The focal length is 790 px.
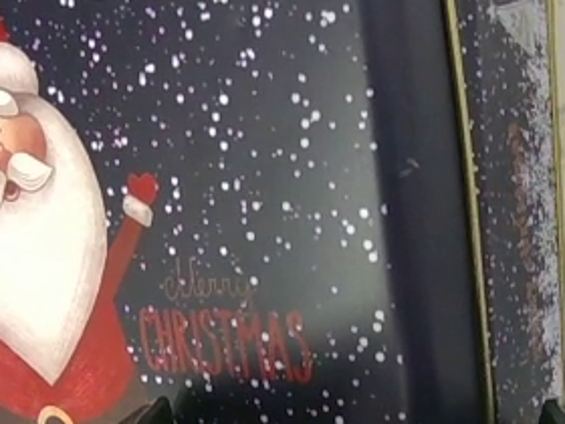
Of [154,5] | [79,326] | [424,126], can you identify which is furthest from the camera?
[79,326]

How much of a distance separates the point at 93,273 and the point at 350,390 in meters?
0.061

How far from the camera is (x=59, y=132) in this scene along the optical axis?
0.159m

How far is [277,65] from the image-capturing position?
12.5 cm

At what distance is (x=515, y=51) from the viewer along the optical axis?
0.449ft

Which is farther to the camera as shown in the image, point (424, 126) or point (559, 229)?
point (559, 229)

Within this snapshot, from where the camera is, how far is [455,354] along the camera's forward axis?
11.9cm

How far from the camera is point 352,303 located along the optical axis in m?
0.122

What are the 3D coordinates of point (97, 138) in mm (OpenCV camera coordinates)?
(-34, -13, 152)

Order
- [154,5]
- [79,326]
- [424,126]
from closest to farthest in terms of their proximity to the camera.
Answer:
[424,126], [154,5], [79,326]

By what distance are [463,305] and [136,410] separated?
2.43 inches

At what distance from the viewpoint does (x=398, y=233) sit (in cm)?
11.6

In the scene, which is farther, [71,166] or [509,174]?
[71,166]

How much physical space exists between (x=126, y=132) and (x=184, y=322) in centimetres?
3.5

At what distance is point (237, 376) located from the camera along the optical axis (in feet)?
0.453

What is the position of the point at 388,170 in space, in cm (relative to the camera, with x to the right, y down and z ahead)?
(1.6, -0.6, 11.6)

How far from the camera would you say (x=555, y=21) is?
0.165 meters

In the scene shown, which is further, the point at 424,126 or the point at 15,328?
the point at 15,328

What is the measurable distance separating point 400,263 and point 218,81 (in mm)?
43

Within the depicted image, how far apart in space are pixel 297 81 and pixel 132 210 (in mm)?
44

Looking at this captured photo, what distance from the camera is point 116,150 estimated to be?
15.0 cm

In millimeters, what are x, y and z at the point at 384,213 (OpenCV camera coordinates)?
(15, 0, 117)

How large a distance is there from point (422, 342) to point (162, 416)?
0.173ft
